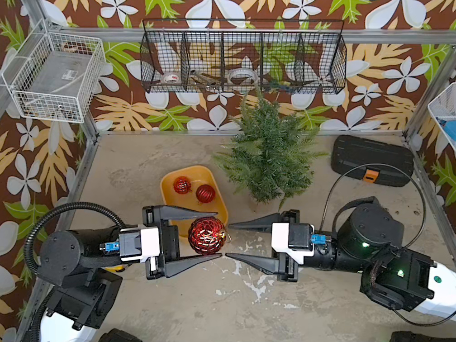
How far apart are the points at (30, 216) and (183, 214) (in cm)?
64.8
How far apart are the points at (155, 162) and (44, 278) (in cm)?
75.3
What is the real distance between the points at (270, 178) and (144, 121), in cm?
63.8
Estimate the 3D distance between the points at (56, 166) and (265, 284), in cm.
72.7
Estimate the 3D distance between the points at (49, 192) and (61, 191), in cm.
7.0
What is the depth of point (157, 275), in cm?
46.0
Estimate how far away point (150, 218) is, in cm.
47.3
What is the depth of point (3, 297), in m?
0.778
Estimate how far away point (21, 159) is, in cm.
84.5
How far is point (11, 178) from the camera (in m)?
0.811
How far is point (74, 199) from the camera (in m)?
1.109
